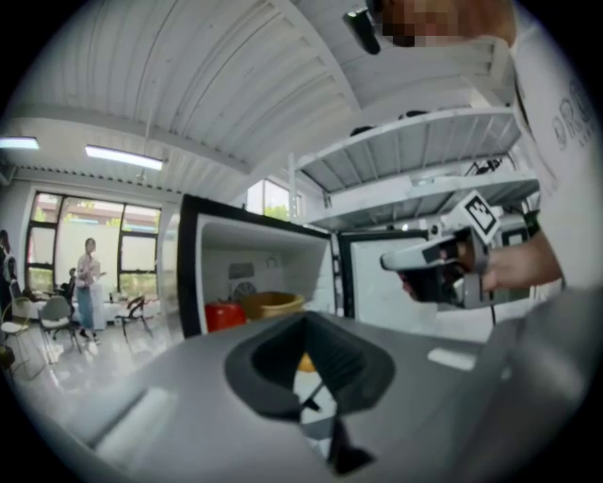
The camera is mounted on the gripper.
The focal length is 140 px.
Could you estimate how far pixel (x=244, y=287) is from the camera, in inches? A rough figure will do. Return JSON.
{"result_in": 16}
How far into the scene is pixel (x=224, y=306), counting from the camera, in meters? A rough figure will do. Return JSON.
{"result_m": 0.20}
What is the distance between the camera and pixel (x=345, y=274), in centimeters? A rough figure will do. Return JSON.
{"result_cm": 42}
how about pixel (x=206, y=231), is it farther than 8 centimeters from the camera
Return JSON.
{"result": true}
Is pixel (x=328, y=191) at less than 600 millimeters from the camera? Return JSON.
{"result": false}
